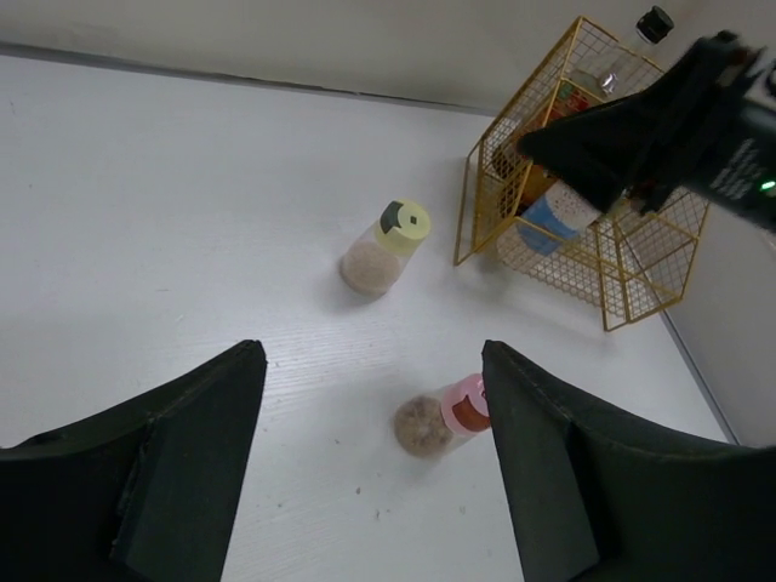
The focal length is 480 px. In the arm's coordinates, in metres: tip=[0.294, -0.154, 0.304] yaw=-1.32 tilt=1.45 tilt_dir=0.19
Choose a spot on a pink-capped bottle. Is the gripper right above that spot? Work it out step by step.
Pink-capped bottle: at (427, 418)
Spot straight below the gripper: (233, 493)
Gap right in the picture ~ 0.173 m
Gap up in the picture ~ 0.078 m
Picture right, in the arm's axes = (cos(yaw), sin(yaw)) = (cos(-1.32), sin(-1.32)) = (0.248, -0.969)
Picture up, in the arm's axes = (-sin(yaw), cos(yaw)) = (0.969, 0.248)
Move = gap right * picture right + gap up * picture up = 0.173 * (0.248, -0.969) + 0.078 * (0.969, 0.248) = (0.118, -0.148) m
New position = tip + move = (0.294, -0.154) + (0.118, -0.148) = (0.412, -0.302) m
Length of the move = sqrt(0.118**2 + (-0.148)**2) = 0.189 m
Lined up (within 0.02 m)? 0.189 >= 0.02, so no
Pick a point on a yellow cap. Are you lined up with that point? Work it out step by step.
Yellow cap: at (403, 227)
Spot straight below the gripper: (233, 493)
Gap right in the picture ~ 0.102 m
Gap up in the picture ~ 0.221 m
Picture right, in the arm's axes = (cos(yaw), sin(yaw)) = (cos(-1.32), sin(-1.32)) = (0.248, -0.969)
Picture up, in the arm's axes = (-sin(yaw), cos(yaw)) = (0.969, 0.248)
Move = gap right * picture right + gap up * picture up = 0.102 * (0.248, -0.969) + 0.221 * (0.969, 0.248) = (0.239, -0.044) m
New position = tip + move = (0.294, -0.154) + (0.239, -0.044) = (0.533, -0.198) m
Length of the move = sqrt(0.239**2 + (-0.044)**2) = 0.243 m
Lined up (within 0.02 m)? 0.243 >= 0.02, so no
